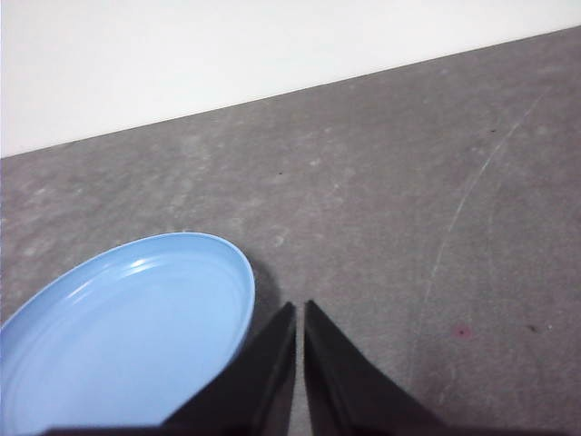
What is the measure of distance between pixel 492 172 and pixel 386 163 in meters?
0.103

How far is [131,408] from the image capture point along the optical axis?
25.0 centimetres

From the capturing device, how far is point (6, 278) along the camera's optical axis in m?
0.418

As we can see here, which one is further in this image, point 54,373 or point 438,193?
point 438,193

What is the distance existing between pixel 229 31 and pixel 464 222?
0.509m

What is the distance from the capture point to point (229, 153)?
0.553 metres

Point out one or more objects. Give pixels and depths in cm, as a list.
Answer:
- blue plate (128,331): 30.5 cm

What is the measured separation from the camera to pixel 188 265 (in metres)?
0.348

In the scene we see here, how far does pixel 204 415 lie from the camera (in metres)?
0.069

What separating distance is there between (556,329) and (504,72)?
43.2 centimetres

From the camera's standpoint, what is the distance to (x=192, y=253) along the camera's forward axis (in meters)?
0.349

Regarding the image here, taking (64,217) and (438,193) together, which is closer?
(438,193)

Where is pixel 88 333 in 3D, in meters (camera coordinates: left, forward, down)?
(0.157, 0.310, 0.088)

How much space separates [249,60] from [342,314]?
20.89 inches

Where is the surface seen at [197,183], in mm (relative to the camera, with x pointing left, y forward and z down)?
(122, 498, -41)

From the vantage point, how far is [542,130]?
1.343ft

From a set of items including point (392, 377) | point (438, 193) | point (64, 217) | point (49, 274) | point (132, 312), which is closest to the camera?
point (392, 377)

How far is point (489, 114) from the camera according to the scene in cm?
46.1
